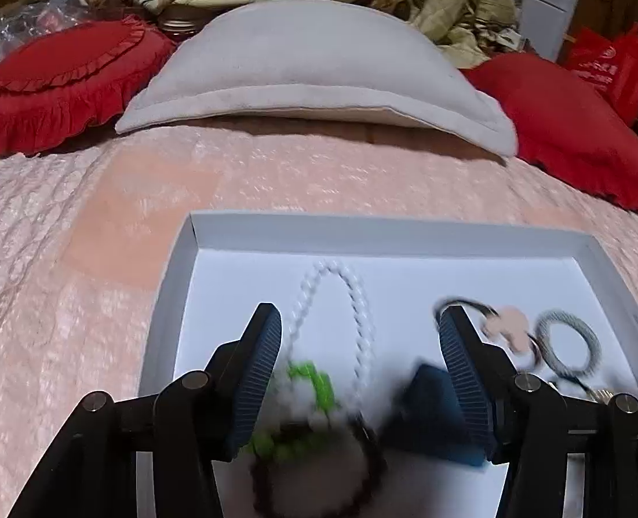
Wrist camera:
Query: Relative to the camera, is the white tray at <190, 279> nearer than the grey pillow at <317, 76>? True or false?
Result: true
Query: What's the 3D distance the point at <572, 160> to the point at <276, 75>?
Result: approximately 38.3 cm
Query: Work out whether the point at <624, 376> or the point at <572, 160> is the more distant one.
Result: the point at <572, 160>
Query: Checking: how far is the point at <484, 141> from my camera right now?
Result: approximately 32.7 cm
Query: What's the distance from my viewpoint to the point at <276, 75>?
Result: approximately 31.1 cm
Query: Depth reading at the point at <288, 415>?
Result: approximately 16.8 cm
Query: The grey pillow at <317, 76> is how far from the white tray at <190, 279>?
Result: approximately 22.2 cm
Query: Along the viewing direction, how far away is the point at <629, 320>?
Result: approximately 20.7 cm
